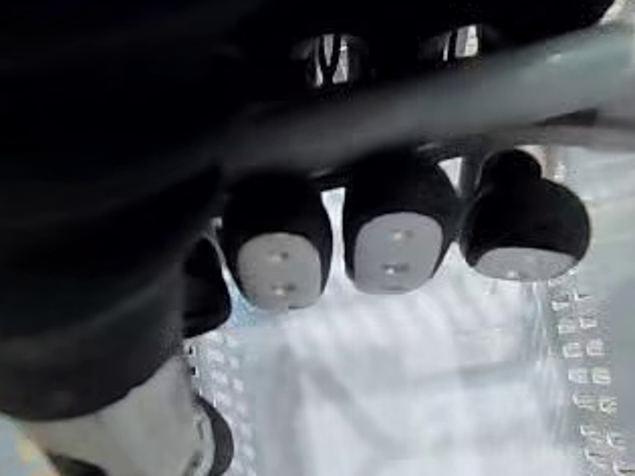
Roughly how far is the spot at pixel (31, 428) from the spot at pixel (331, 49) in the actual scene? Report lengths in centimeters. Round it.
About 6 centimetres.
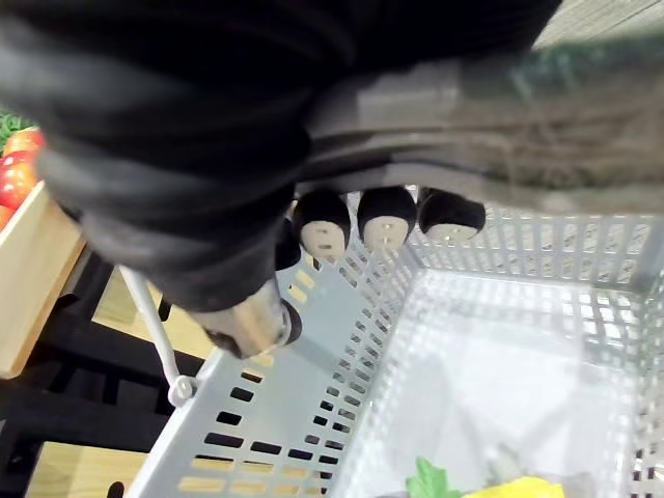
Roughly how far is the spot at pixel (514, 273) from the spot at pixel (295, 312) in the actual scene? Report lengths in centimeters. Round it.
About 26 centimetres.
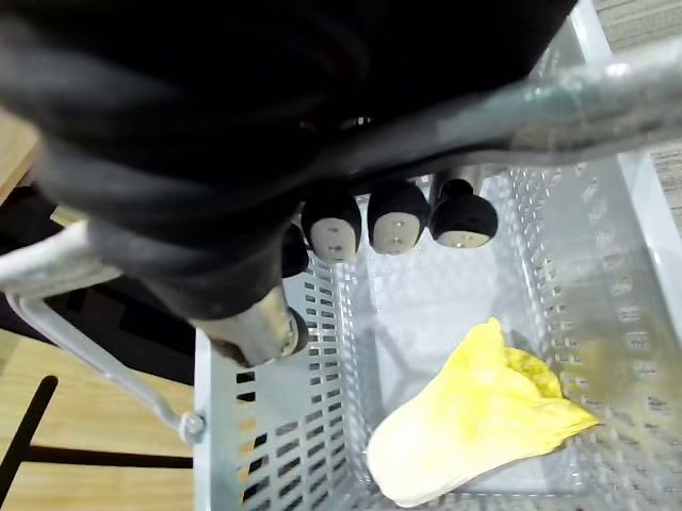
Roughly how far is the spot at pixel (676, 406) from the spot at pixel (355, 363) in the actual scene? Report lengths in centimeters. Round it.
About 26 centimetres.
